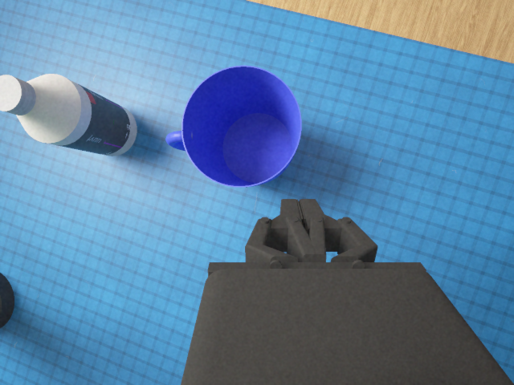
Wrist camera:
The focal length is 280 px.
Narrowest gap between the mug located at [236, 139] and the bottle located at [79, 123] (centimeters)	8.0
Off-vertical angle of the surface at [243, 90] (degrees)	4
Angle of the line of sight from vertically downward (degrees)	7
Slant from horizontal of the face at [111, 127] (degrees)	90
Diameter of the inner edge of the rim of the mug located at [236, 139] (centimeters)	9.8
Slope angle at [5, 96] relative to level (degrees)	0
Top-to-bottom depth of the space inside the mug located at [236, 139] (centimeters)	10.8
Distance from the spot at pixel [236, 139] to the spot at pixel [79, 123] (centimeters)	16.2
